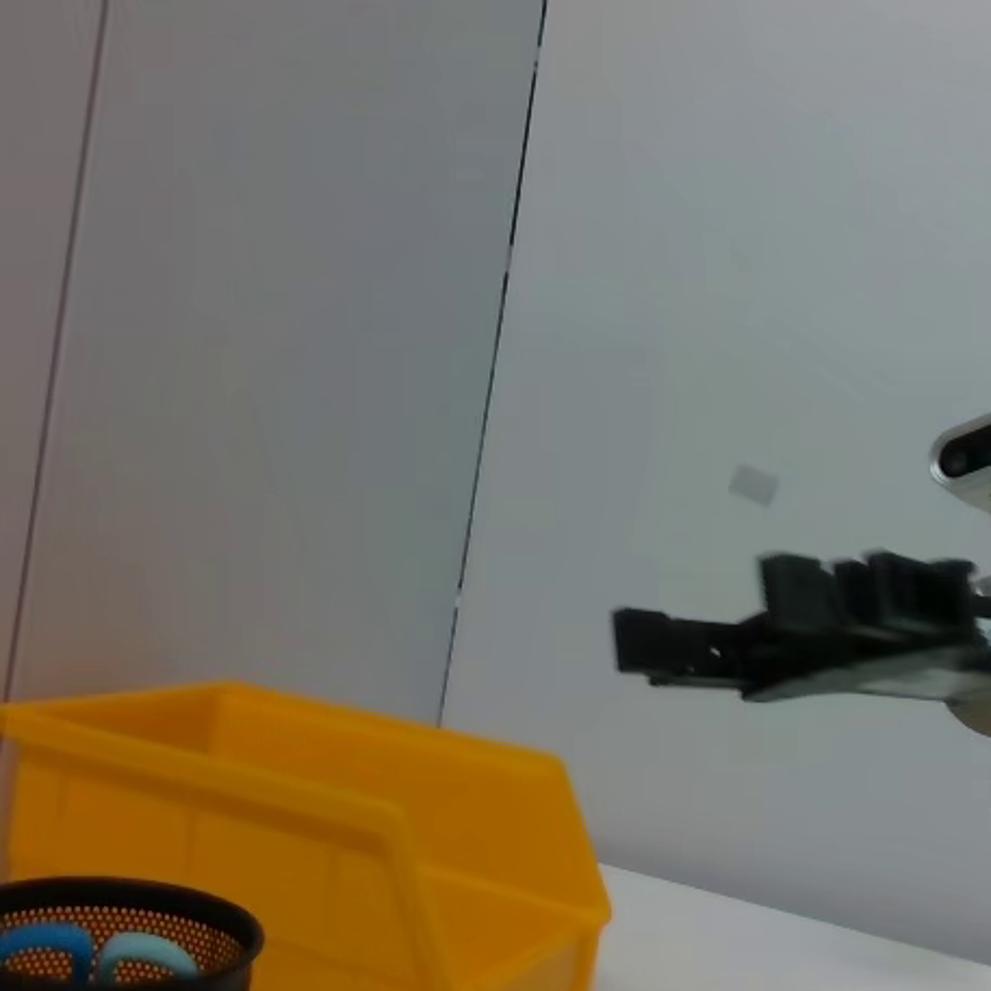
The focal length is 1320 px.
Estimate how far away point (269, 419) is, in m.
0.703
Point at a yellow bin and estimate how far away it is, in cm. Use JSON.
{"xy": [415, 868], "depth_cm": 45.7}
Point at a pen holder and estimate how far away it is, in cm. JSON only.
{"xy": [9, 981], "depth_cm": 31.5}
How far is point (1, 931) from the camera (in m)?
0.370
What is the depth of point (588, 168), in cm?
93.2
